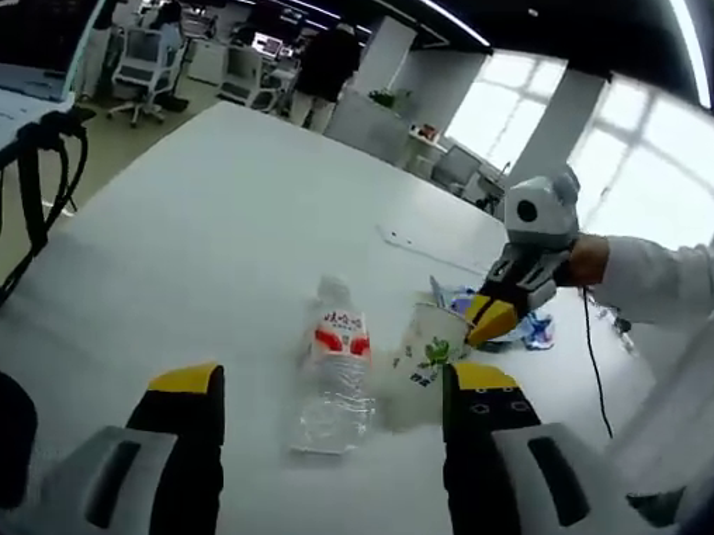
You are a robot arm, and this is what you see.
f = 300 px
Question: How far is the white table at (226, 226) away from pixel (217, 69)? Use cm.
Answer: 523.9 centimetres.

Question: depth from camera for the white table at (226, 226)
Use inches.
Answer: 13.7 inches.

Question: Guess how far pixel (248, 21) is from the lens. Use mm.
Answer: 2166 millimetres.

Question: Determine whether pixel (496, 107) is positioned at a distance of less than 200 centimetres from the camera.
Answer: No.

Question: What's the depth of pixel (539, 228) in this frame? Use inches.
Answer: 9.9 inches.

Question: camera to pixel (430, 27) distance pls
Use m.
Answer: 4.020 metres.

